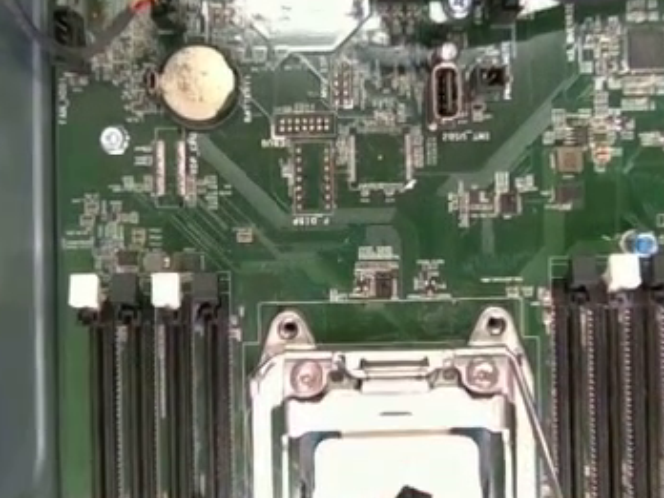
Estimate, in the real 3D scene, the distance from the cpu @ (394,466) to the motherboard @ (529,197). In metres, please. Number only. 0.081
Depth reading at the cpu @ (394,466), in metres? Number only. 0.200
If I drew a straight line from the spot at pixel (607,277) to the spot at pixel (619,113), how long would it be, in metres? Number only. 0.048
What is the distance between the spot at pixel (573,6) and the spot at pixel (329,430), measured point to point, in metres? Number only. 0.134
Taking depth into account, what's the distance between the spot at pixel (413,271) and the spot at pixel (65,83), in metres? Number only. 0.109
